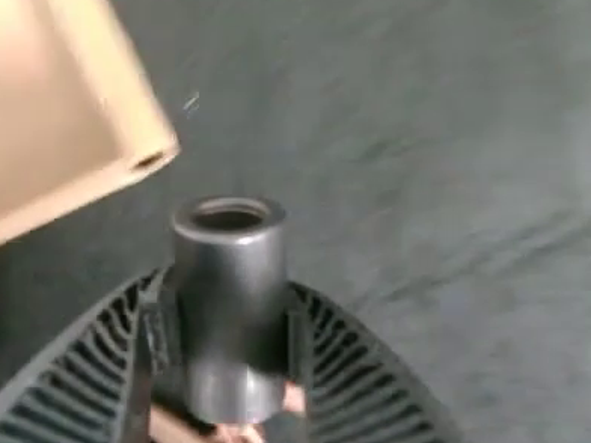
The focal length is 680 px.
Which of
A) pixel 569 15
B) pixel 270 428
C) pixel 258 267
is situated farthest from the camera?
pixel 270 428

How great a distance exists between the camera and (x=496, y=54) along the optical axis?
201mm

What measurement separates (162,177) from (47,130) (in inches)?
1.53

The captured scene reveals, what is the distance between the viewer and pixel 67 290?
9.28 inches

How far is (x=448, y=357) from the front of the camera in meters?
0.231

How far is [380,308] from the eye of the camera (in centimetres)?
22.8

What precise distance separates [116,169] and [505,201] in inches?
4.59

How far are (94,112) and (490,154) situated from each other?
0.397ft

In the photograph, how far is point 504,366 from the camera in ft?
0.755

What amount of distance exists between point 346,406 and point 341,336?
17mm

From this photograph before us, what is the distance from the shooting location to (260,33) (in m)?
0.203

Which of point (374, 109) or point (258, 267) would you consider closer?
point (258, 267)

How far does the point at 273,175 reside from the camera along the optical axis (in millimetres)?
217

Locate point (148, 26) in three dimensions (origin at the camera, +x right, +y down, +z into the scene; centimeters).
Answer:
(-4.5, -6.0, 20.5)

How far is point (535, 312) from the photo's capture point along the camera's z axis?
0.734 feet

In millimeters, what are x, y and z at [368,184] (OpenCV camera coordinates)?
(23, -12, 215)

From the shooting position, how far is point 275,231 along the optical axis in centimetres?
12.1

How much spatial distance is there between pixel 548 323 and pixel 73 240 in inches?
6.17

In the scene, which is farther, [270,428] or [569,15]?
[270,428]

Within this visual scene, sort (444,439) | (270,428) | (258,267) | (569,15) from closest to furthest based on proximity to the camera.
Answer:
(444,439) < (258,267) < (569,15) < (270,428)

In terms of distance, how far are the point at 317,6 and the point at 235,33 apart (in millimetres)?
26

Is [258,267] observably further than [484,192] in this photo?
No

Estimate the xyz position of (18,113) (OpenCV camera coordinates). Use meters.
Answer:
(-0.087, -0.034, 0.209)
